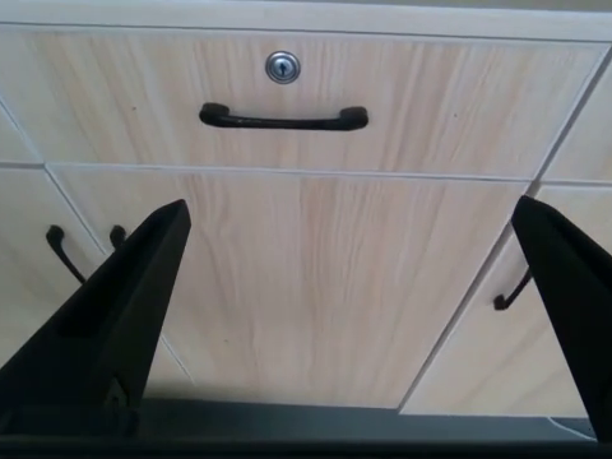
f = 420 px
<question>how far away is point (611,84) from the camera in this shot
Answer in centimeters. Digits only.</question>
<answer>26.0</answer>
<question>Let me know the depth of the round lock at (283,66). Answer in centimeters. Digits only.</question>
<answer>25.1</answer>
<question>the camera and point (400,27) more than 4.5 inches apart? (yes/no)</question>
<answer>Yes.</answer>
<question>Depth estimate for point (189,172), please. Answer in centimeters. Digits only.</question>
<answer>33.3</answer>
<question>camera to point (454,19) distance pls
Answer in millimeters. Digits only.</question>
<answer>224</answer>
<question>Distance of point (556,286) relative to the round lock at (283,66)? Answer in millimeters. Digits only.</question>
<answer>202</answer>
